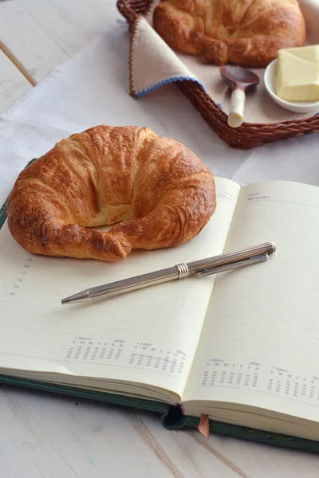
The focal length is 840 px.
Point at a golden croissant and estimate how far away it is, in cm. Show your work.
Pixel: (111, 195)
Edge pixels: (7, 209), (213, 181)
Apparent size = sqrt((213 - 7)^2 + (209 - 181)^2) = 208 px
Actual size ≈ 13.3 cm
Distance from the camera = focal length * actual size / apparent size = 840 * 13.3 / 208 = 53.7 cm
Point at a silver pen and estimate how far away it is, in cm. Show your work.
Pixel: (178, 272)
Edge pixels: (61, 301), (275, 248)
Apparent size = sqrt((275 - 61)^2 + (301 - 248)^2) = 220 px
Actual size ≈ 13.2 cm
Distance from the camera = focal length * actual size / apparent size = 840 * 13.2 / 220 = 50.4 cm
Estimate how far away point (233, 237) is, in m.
0.535
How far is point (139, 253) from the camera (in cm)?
52.4
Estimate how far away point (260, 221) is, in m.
0.537
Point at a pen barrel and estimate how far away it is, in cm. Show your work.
Pixel: (134, 283)
Edge pixels: (88, 295), (178, 272)
Apparent size = sqrt((178 - 88)^2 + (295 - 272)^2) = 93 px
Actual size ≈ 5.5 cm
Distance from the camera = focal length * actual size / apparent size = 840 * 5.5 / 93 = 49.7 cm
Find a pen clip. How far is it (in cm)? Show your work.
Pixel: (232, 265)
Edge pixels: (196, 275), (268, 256)
Apparent size = sqrt((268 - 196)^2 + (275 - 256)^2) = 74 px
Actual size ≈ 4.5 cm
Distance from the camera = focal length * actual size / apparent size = 840 * 4.5 / 74 = 51.1 cm
